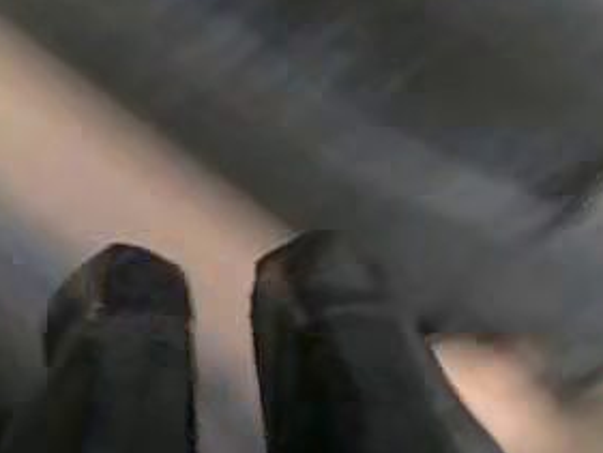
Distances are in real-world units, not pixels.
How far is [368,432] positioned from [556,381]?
0.323m

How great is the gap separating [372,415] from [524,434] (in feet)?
0.982

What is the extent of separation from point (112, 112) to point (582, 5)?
193 millimetres

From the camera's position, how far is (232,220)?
383mm

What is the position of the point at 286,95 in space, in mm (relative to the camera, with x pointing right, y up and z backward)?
(-7, 56, -375)

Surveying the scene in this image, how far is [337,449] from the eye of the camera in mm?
64

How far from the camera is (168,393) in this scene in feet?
0.217

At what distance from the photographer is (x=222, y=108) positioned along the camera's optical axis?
374 millimetres

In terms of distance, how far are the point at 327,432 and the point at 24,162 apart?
14.06 inches

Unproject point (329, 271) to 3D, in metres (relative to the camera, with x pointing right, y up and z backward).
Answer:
(0.002, -0.004, -0.085)

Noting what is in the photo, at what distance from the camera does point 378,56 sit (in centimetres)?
36.8

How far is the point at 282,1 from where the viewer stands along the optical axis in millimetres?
368

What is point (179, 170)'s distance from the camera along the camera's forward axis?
0.381 meters

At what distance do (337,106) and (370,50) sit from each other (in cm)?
2.6

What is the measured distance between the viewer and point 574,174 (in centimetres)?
36.0

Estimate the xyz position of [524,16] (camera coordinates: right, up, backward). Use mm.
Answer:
(84, 81, -355)

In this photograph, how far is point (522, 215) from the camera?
0.366 metres
